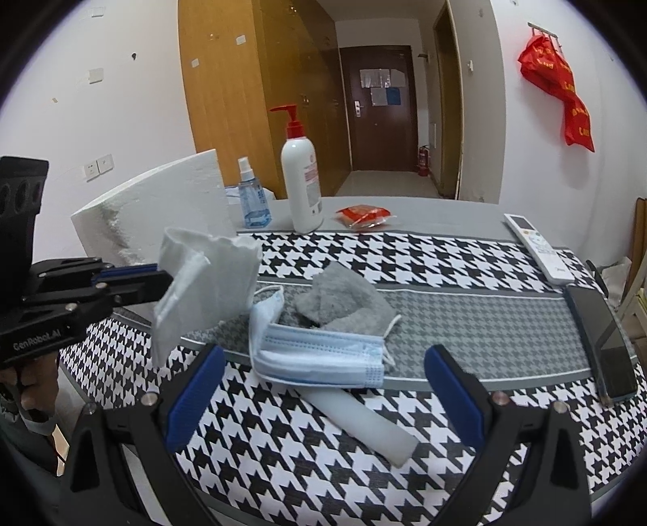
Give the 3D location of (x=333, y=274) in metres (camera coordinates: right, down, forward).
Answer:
(0.009, 0.000, 0.228)

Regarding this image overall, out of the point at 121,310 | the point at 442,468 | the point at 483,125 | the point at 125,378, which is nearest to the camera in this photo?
the point at 442,468

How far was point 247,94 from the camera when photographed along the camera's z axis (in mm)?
1099

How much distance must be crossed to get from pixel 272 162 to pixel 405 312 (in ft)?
4.538

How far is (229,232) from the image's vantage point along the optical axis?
32.6 cm

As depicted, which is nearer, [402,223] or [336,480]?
[336,480]

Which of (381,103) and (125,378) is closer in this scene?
(125,378)

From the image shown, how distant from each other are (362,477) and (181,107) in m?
1.861

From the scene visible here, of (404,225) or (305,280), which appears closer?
(305,280)

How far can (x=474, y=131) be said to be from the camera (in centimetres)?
121.8

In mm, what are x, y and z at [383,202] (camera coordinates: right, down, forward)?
(114, -138, 450)

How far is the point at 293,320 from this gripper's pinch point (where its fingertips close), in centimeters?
11.2

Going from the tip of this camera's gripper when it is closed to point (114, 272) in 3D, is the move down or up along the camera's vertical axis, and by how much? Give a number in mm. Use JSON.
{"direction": "up", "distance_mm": 38}

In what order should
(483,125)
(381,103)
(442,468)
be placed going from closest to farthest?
(442,468) → (483,125) → (381,103)

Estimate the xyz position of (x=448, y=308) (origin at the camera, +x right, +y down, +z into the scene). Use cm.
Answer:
(12.3, 3.3, 22.1)

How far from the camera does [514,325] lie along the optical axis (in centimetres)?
18.6

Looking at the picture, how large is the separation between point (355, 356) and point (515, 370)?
14.3 centimetres

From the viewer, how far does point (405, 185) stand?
289.4 cm

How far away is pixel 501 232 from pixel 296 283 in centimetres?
33.9

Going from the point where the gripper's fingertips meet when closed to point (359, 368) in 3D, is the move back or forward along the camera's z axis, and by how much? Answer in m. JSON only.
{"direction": "forward", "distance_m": 0.022}

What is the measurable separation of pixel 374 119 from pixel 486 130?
2513 millimetres

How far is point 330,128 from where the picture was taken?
7.991 feet

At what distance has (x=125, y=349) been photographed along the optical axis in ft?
0.715

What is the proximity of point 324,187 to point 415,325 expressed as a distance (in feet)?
7.637

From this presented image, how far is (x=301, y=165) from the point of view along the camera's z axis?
0.322 meters

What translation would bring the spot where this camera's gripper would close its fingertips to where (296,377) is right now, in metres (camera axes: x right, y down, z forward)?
(-0.019, 0.030, 0.023)

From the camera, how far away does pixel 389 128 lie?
310.8 centimetres
